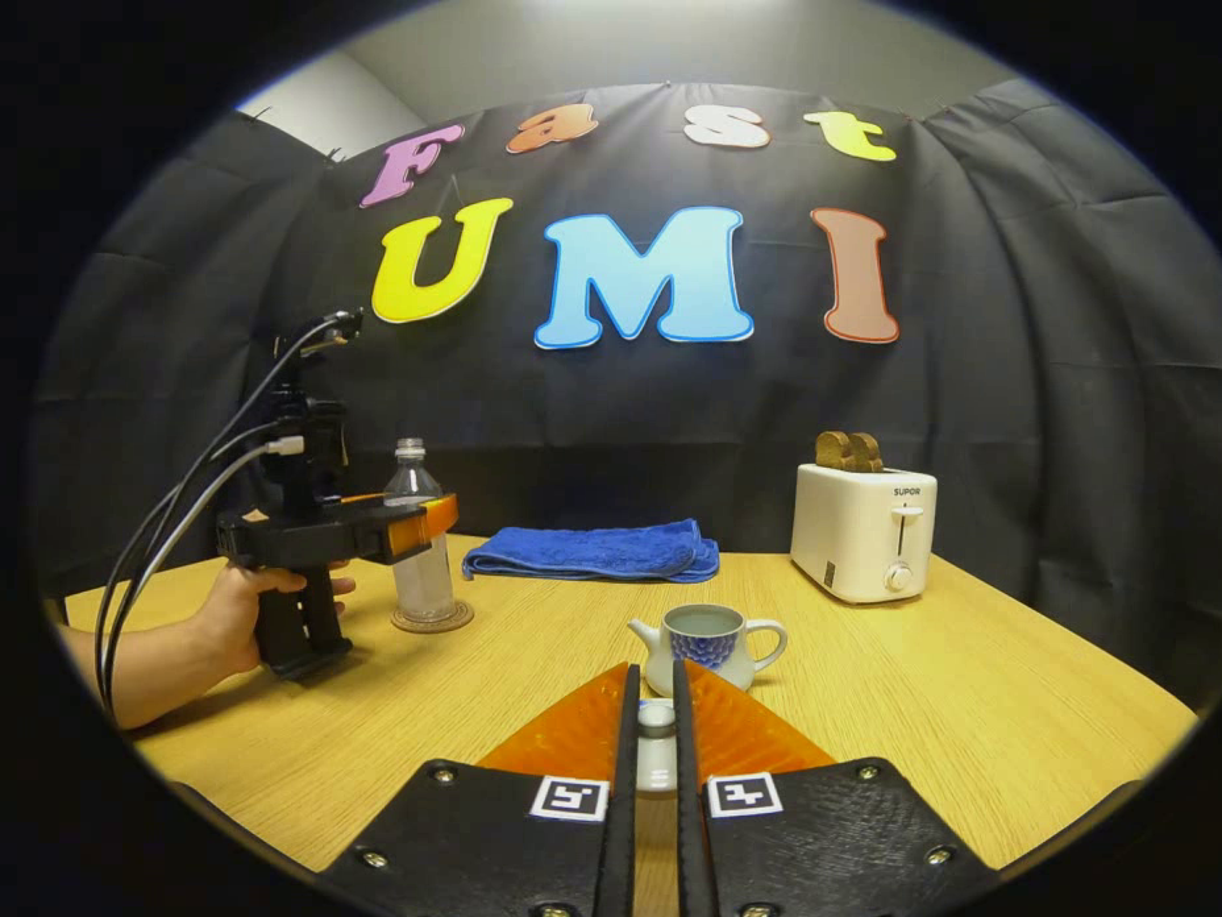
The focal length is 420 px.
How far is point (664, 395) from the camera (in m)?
0.643
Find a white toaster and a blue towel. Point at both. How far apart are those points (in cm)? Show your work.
White toaster: at (863, 528), depth ≈ 41.3 cm
Blue towel: at (664, 551), depth ≈ 57.6 cm
Difference in the image plane ≈ 21.7 cm
Depth difference = 57.6 - 41.3 = 16.3 cm
Total distance = √(difference in the image plane² + depth difference²) = √(21.7² + 16.3²) = 27.1 cm
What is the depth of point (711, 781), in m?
0.065
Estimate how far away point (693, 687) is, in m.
0.121
